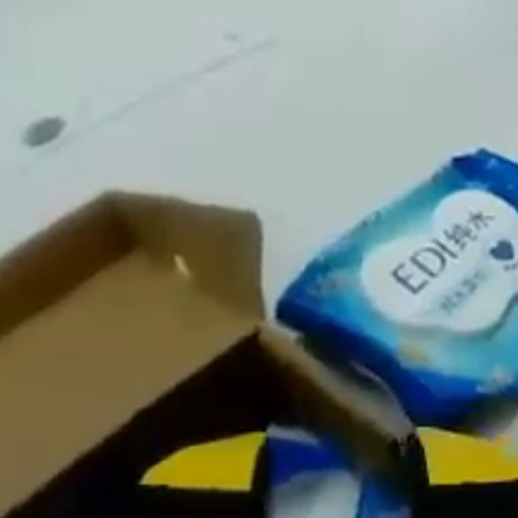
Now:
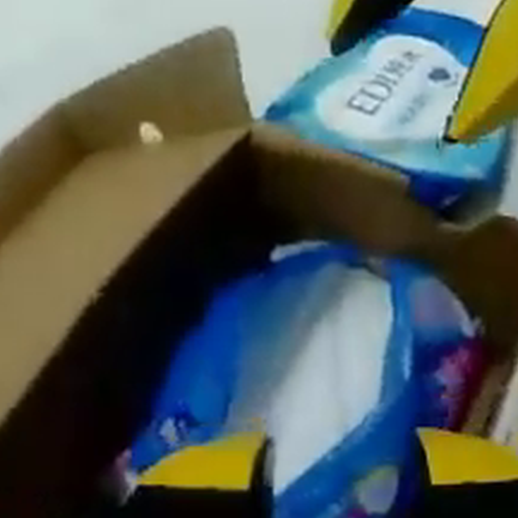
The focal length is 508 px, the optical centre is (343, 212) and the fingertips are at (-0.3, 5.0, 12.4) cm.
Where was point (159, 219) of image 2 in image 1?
[165, 392]
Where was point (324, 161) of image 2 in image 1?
[318, 389]
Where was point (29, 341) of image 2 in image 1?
[41, 444]
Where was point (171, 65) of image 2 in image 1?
[205, 222]
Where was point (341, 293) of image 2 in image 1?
[314, 497]
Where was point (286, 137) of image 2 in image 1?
[289, 348]
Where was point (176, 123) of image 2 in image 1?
[202, 276]
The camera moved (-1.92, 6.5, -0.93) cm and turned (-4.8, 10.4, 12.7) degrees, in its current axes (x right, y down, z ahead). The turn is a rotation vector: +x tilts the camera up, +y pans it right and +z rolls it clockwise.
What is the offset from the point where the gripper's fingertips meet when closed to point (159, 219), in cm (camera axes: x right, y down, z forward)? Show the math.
Same point in image 1: (165, 392)
Lens distortion: too large to triangulate
Depth ≈ 15.2 cm
Right of the camera ≈ -5.8 cm
Down from the camera ≈ 0.2 cm
Offset = (right, down, depth) − fingertips = (-5.8, 0.2, 15.2) − (-0.3, 5.0, 12.4) = (-5.5, -4.8, 2.8) cm
Between the fingers? no
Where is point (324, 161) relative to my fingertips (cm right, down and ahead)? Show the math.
Same point in image 1: (318, 389)
Lens distortion: small
With the camera's turn undone = (318, 389) rotated by (4.8, -10.4, -12.7) degrees = (261, 357)
Disparity in y = 357 − 161 = 196 px
Pixels from centre = 357 − 212 = 145 px
Depth = (focal length × move down − pixels from centre × move ahead) ÷ disparity = (508 × 6.5 − 145 × (-0.93)) ÷ 196 = (3302 − (-134.85)) ÷ 196 = 3436.85 ÷ 196 = 17.5 cm
Right of the camera = (x − centre x) × depth ÷ focal length = (324 − 343) × 17.5 ÷ 508 = -0.7 cm
Down from the camera = (y − centre y) × depth ÷ focal length = (161 − 212) × 17.5 ÷ 508 = -1.8 cm
Offset = (right, down, depth) − fingertips = (-0.7, -1.8, 17.5) − (-0.3, 5.0, 12.4) = (-0.4, -6.8, 5.1) cm
Between the fingers? no
